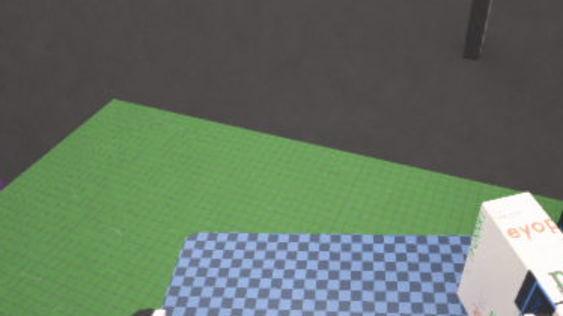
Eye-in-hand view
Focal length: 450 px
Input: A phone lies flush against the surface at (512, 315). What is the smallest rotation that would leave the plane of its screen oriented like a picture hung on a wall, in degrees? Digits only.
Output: 0
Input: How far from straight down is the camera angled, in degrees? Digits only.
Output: 48
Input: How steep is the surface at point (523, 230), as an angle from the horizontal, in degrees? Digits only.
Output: 0
